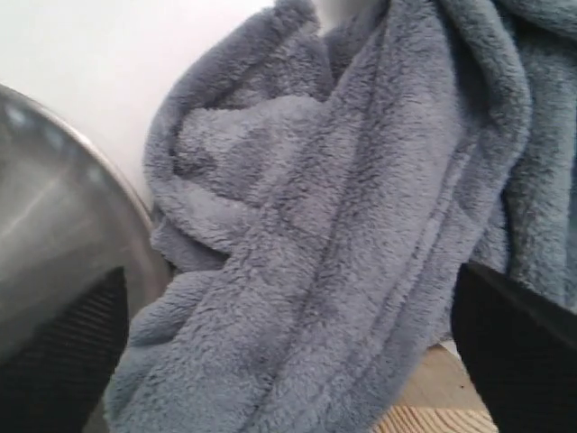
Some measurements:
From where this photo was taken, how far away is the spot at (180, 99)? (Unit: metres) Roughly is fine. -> 0.19 m
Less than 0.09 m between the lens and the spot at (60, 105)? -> No
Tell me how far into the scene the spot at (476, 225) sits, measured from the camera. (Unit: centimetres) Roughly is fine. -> 17 cm
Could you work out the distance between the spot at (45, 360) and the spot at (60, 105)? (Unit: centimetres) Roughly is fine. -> 17 cm
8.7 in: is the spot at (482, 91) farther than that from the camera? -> No
